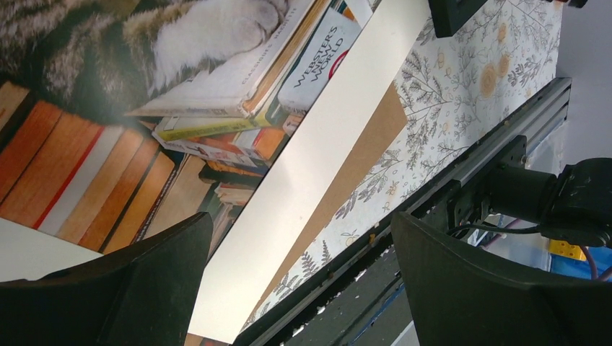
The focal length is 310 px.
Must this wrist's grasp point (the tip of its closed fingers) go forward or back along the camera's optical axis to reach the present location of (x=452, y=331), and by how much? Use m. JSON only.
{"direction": "back", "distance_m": 0.061}

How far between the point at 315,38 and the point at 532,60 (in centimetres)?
38.8

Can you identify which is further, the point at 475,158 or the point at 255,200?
the point at 475,158

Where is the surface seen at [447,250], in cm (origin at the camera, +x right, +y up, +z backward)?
(4.2, -2.2, -9.3)

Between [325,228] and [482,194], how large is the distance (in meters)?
0.249

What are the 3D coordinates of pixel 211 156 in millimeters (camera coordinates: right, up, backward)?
(-53, 11, -171)

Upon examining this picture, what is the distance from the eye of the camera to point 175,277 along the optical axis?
0.106 meters

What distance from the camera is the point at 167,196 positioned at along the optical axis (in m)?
0.161

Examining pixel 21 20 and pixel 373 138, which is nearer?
pixel 21 20

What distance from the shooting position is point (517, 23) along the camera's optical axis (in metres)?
0.371

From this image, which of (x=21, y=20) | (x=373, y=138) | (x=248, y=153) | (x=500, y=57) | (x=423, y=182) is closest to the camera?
(x=21, y=20)

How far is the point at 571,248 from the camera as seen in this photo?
65.9 centimetres

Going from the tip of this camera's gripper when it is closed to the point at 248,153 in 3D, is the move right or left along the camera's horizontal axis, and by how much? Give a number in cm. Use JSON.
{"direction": "left", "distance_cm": 3.3}

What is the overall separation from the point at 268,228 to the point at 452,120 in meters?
0.234

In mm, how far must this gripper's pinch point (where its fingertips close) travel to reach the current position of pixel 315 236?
90

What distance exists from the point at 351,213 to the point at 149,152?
16.0 centimetres

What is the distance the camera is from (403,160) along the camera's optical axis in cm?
28.6

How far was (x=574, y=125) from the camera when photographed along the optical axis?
1.893ft

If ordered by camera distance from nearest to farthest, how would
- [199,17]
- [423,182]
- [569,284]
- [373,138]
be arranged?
[569,284]
[199,17]
[373,138]
[423,182]

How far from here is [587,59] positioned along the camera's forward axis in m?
0.519

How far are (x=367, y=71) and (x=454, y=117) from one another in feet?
0.480

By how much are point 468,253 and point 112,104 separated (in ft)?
0.501

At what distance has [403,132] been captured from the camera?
0.908ft

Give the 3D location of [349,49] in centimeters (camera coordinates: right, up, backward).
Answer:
(2.9, 8.9, -21.6)

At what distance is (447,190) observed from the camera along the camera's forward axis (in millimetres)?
346

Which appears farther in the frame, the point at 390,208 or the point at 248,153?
the point at 390,208

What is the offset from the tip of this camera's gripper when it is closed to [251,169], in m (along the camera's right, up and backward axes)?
(-0.032, 0.023, -0.039)
